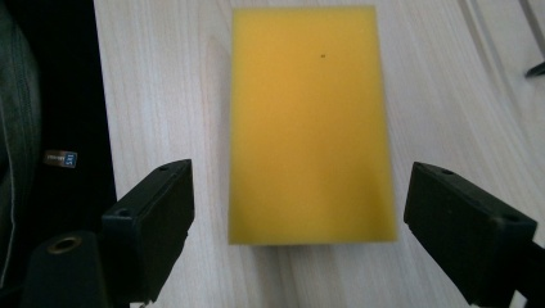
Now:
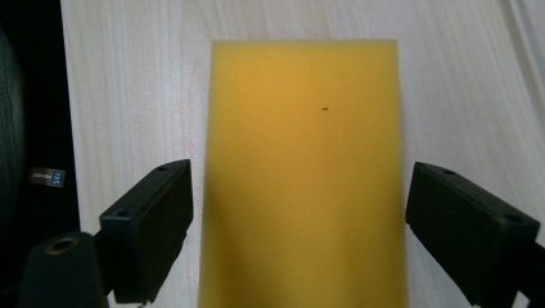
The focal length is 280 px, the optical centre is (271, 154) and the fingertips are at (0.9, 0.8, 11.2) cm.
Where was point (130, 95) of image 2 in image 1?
[157, 74]
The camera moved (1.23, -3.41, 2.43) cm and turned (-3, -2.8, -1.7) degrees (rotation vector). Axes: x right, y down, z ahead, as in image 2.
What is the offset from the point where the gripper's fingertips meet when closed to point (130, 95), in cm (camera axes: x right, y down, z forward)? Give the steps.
In image 1: (157, 74)
Lens distortion: small
Without the rotation = (157, 74) rotated by (3, 2.8, 1.7) degrees = (174, 56)
Shift in x = 174 − 130 = 44 px
Pixels from centre = 174 − 271 = -97 px
Depth = (focal length × move right − pixels from centre × move ahead) ÷ shift = (280 × 1.23 − (-97) × 2.43) ÷ 44 = (344.4 − (-235.71)) ÷ 44 = 580.11 ÷ 44 = 13.2 cm
Right of the camera = (x − centre x) × depth ÷ focal length = (130 − 271) × 13.2 ÷ 280 = -6.6 cm
Down from the camera = (y − centre y) × depth ÷ focal length = (95 − 154) × 13.2 ÷ 280 = -2.8 cm
From the fingertips = (right, down, depth) − fingertips = (-6.6, -2.8, 13.2) − (0.9, 0.8, 11.2) = (-7.5, -3.6, 2.0) cm
Would closing now pinch that exact spot? no
